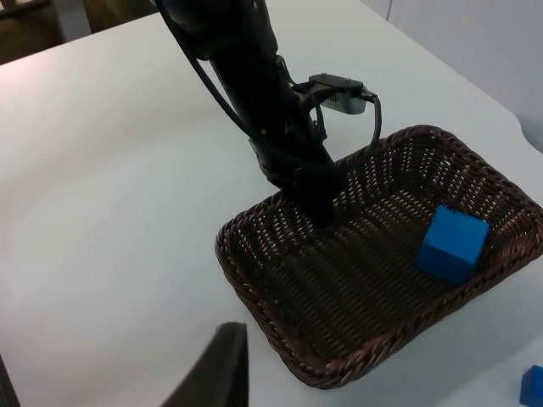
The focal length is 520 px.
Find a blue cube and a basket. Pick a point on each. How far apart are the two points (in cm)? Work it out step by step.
Blue cube: pixel (451, 249), depth ≈ 50.8 cm
Basket: pixel (338, 297), depth ≈ 53.3 cm
Difference across the image ≈ 11.9 cm
Depth difference = 53.3 − 50.8 = 2.5 cm
Total distance = √(difference across the image² + depth difference²) = √(11.9² + 2.5²) = 12.2 cm
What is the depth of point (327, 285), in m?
0.541
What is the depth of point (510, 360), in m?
0.508
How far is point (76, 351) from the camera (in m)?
0.497
